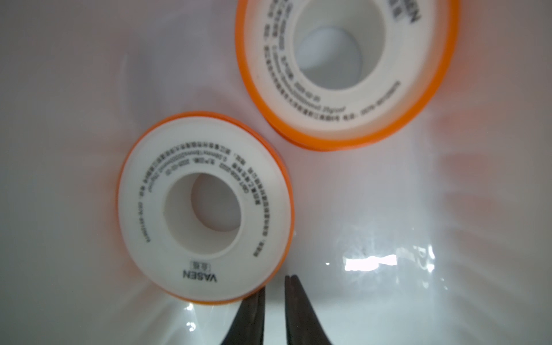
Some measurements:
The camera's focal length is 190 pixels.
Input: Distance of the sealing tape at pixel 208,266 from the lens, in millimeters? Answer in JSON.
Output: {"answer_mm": 76}
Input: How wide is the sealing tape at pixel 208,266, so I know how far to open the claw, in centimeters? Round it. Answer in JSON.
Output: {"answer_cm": 6}
